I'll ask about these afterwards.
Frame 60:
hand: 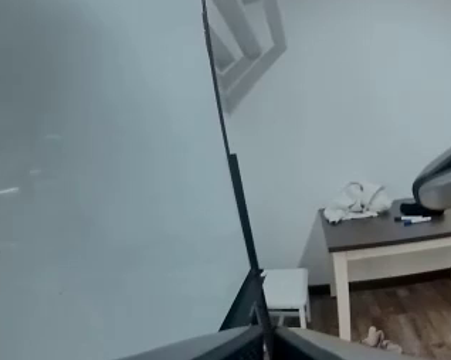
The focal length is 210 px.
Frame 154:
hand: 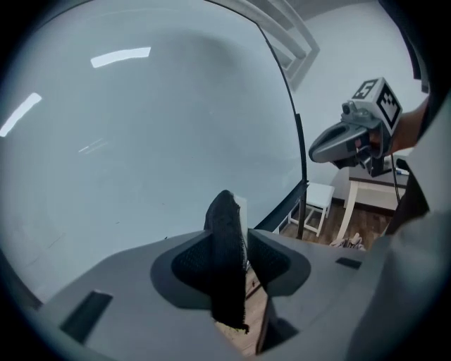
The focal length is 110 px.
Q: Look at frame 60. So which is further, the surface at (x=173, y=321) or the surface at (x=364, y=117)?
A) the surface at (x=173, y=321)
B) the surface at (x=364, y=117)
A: B) the surface at (x=364, y=117)
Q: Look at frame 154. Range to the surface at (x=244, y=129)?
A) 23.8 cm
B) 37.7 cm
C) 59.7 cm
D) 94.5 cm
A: A) 23.8 cm
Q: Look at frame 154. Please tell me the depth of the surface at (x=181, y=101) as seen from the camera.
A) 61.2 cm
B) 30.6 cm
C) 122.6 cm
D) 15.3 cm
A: D) 15.3 cm
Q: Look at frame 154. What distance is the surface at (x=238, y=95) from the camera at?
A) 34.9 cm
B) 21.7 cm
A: B) 21.7 cm
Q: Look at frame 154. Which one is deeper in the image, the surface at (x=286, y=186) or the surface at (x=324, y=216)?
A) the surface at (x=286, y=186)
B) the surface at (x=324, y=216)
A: B) the surface at (x=324, y=216)
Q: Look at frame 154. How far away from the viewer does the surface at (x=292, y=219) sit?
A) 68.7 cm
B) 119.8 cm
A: B) 119.8 cm
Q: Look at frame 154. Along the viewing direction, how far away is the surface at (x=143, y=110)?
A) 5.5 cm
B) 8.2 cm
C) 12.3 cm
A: C) 12.3 cm
